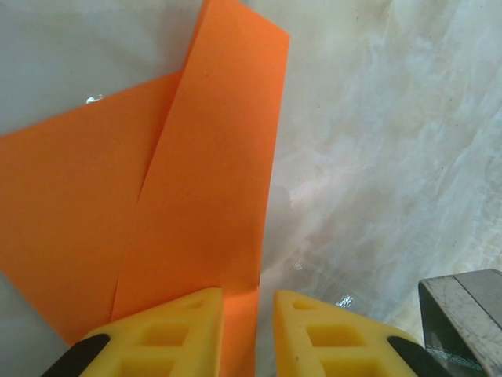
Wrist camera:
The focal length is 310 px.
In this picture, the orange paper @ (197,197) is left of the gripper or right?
left
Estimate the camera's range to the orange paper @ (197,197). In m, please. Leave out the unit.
0.079
